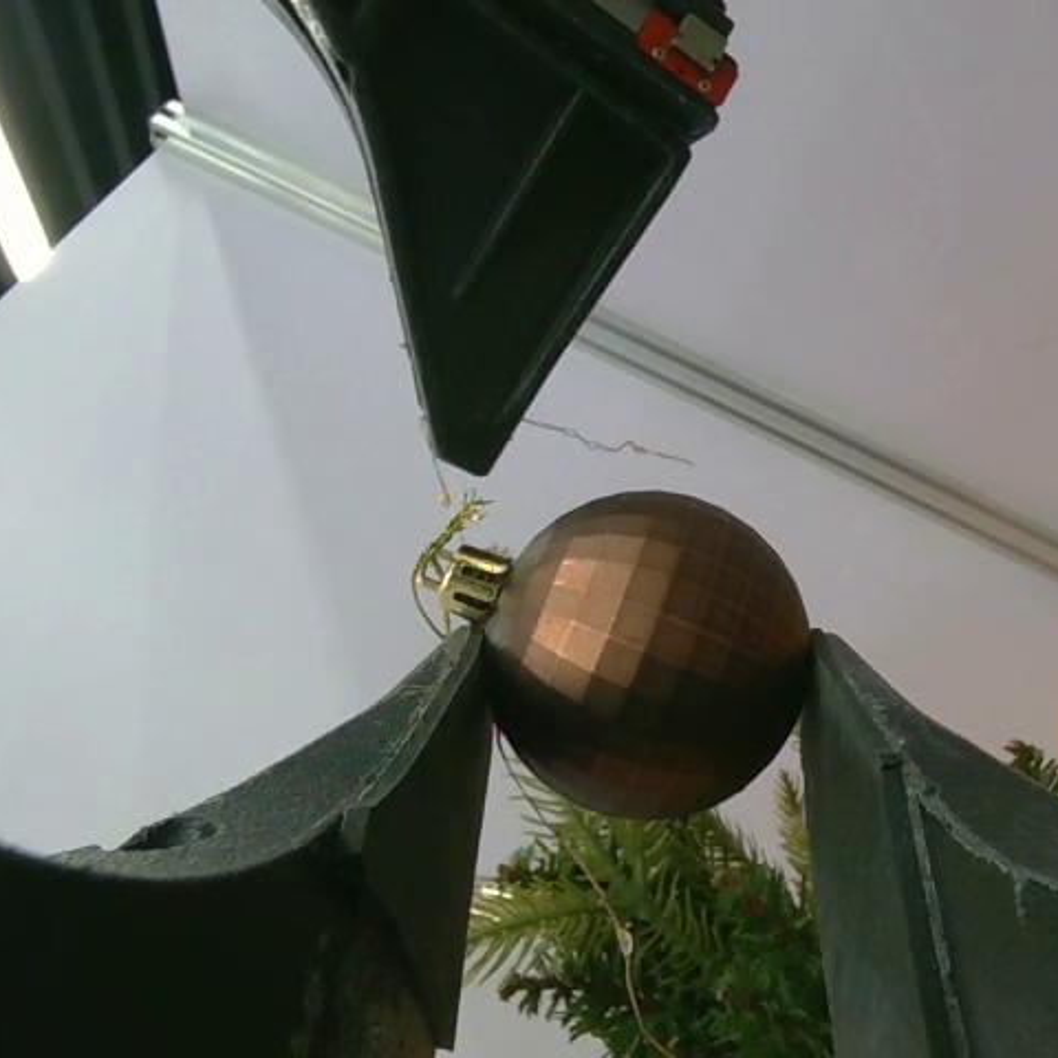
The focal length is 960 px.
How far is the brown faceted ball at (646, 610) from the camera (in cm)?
12.7
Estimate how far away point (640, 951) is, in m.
0.230
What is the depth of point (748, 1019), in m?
0.213
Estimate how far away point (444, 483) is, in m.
0.733
